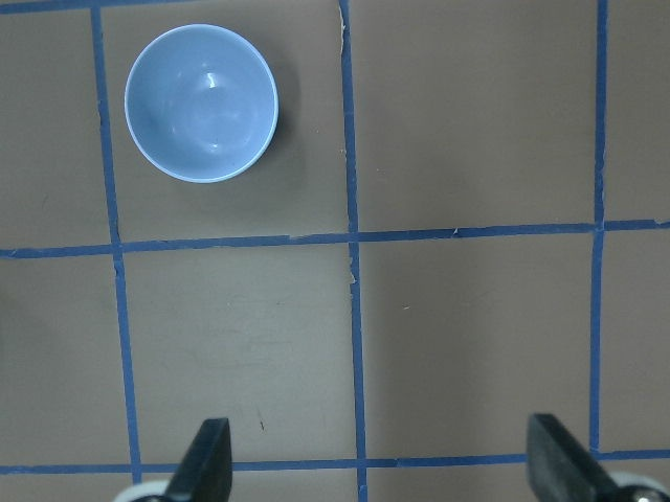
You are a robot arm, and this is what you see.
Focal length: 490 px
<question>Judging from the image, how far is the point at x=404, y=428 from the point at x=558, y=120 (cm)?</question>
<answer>About 34.4 centimetres.</answer>
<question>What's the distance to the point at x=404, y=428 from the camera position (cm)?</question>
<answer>About 50.6 centimetres from the camera.</answer>
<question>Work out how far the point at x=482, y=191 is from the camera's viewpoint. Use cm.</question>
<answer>Approximately 47.6 centimetres.</answer>
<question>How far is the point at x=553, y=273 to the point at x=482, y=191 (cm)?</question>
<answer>10.9 centimetres</answer>
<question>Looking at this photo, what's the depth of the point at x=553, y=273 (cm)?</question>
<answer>Close to 48.3 centimetres.</answer>
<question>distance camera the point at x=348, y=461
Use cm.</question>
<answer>Approximately 51.1 centimetres.</answer>
